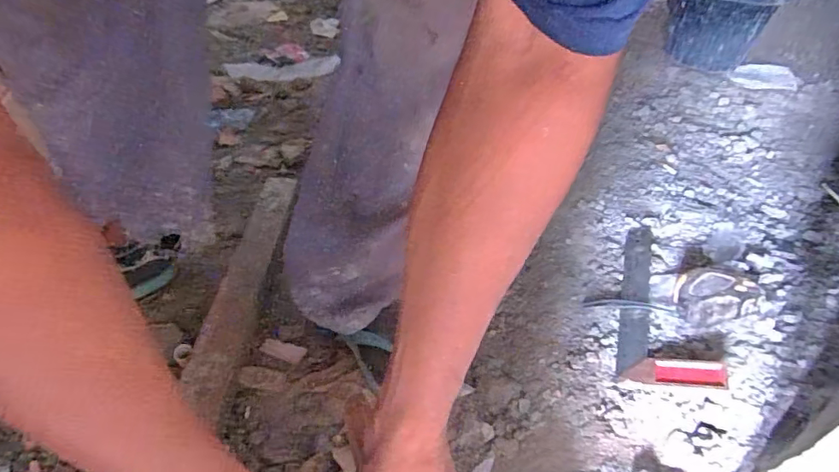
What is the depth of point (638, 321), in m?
0.740
